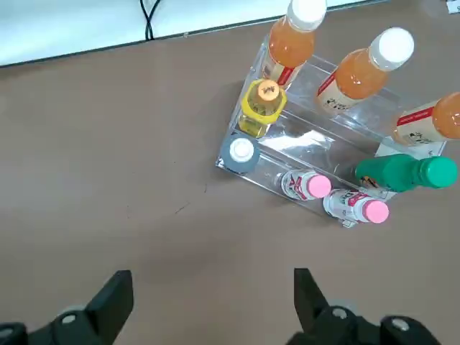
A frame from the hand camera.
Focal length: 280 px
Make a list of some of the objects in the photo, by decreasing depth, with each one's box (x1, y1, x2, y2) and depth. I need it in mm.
1. clear plastic tray: [226, 40, 445, 201]; 628 mm
2. pink cap white bottle: [281, 170, 331, 201]; 505 mm
3. pink cap white bottle: [323, 189, 390, 224]; 503 mm
4. green bottle: [355, 154, 457, 193]; 444 mm
5. yellow bottle: [392, 92, 460, 146]; 376 mm
6. yellow bottle: [238, 79, 287, 138]; 370 mm

